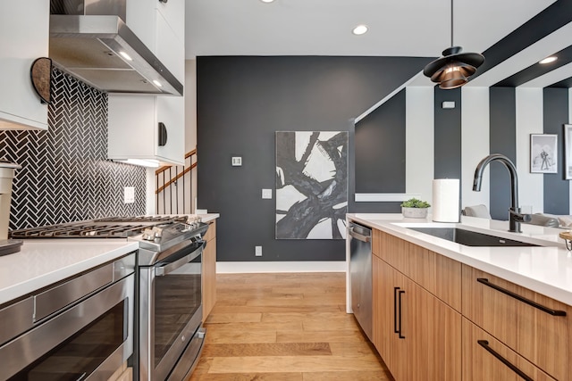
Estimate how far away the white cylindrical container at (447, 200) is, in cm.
181.9
